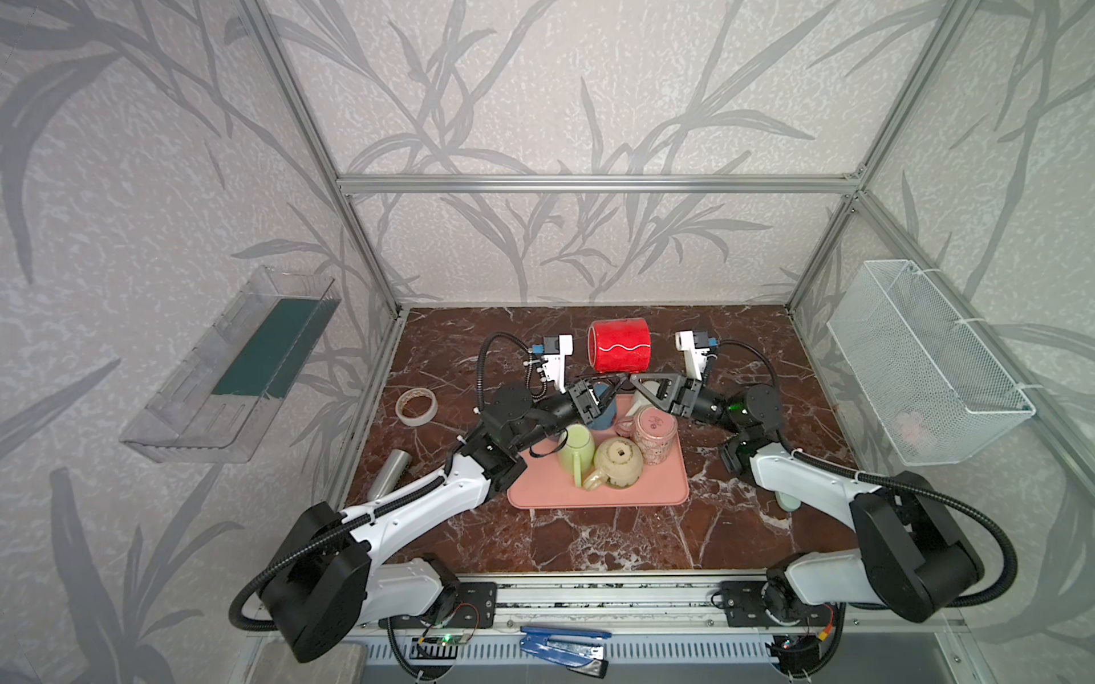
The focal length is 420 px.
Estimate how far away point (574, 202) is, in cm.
103.1
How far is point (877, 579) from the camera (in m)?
0.46
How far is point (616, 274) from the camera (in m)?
1.21
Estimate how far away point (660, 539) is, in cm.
83.0
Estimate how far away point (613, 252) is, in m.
1.15
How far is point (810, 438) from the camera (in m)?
0.97
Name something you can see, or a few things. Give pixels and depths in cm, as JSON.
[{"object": "white wire basket", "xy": [932, 383], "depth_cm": 65.1}, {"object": "tape roll", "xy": [425, 418], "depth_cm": 98.6}]
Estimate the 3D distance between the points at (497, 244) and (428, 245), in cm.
18.5
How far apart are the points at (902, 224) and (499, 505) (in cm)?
102.7
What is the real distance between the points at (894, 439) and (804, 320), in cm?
56.9
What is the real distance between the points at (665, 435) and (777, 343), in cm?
51.9
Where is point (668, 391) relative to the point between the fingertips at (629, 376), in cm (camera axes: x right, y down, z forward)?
6.0, 2.3, -1.7
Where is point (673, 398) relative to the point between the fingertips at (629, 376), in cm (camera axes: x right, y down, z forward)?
6.6, 3.3, -2.7
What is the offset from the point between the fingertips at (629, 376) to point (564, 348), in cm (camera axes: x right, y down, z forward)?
-10.7, -4.7, -4.4
